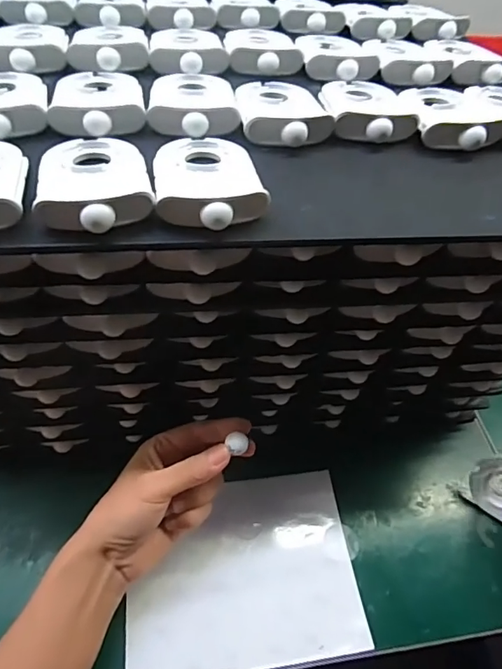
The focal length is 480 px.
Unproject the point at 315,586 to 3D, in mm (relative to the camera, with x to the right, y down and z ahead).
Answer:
(49, 194, 368)

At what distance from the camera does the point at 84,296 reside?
274 millimetres

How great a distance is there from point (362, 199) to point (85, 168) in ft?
0.519

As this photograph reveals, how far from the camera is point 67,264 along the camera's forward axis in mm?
253

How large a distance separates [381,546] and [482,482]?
104 millimetres

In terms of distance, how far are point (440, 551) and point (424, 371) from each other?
0.149 meters

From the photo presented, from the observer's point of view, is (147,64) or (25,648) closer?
(25,648)

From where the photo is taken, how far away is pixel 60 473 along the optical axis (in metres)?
0.406

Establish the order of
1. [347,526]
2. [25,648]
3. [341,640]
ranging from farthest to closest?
[347,526] > [341,640] > [25,648]

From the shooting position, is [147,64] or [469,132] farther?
[147,64]

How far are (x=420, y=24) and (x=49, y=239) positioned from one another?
40.0 centimetres

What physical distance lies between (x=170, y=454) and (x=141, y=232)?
175mm

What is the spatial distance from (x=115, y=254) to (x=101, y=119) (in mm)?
94

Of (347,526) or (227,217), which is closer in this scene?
(227,217)

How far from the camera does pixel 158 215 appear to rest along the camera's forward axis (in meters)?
0.250

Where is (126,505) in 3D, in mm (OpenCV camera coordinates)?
(-81, 112, 312)

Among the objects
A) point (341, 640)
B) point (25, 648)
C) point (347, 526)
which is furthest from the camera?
point (347, 526)

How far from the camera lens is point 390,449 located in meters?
0.466

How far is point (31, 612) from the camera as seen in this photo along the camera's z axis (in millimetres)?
296

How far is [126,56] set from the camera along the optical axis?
0.347m

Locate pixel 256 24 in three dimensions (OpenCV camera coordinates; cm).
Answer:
(0.5, -27.3, 42.0)

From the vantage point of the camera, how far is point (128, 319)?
29.6 cm

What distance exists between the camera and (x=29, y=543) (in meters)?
0.375
